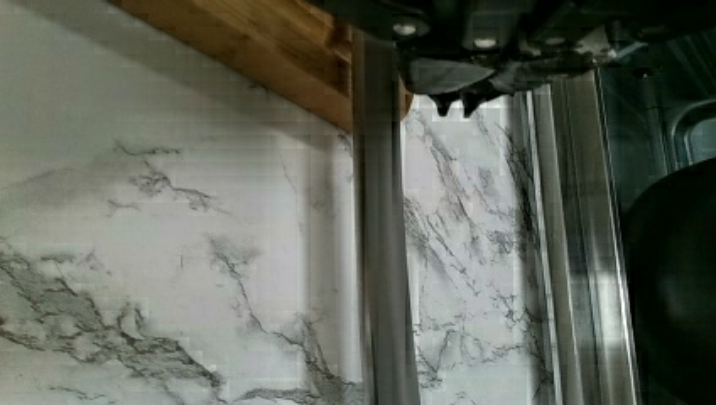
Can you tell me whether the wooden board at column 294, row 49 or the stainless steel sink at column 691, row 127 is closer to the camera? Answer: the wooden board
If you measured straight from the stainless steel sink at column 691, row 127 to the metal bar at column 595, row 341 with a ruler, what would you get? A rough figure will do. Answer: 299 millimetres
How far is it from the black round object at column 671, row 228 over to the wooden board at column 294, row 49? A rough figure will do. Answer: 251 millimetres
